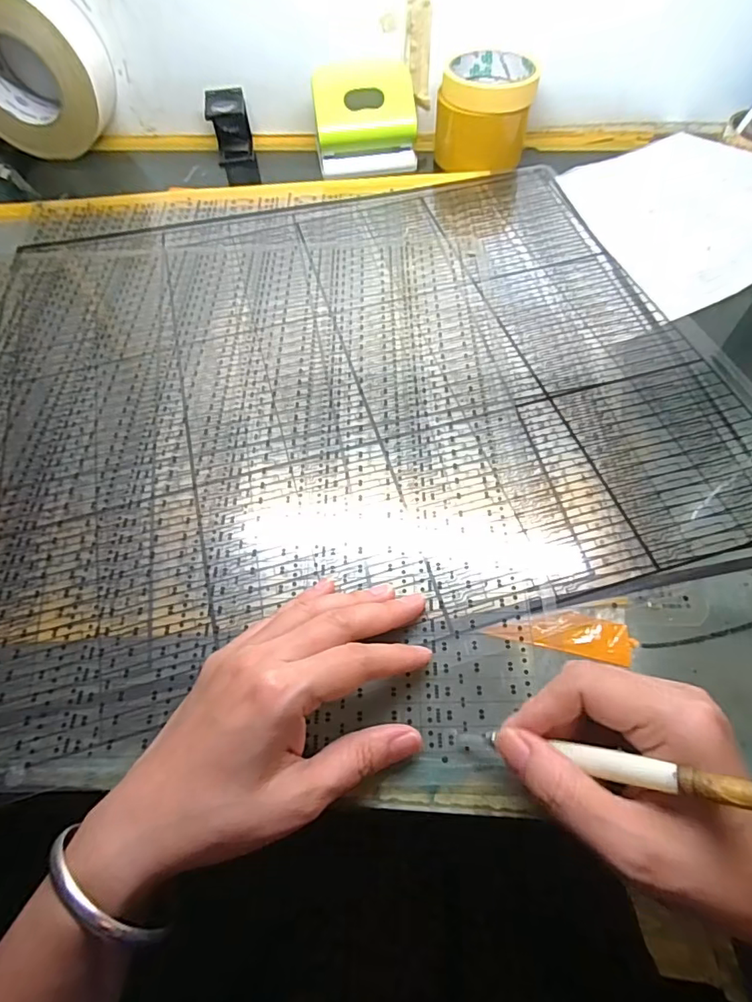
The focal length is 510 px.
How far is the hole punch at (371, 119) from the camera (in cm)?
51.3
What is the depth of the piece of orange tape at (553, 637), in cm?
26.8
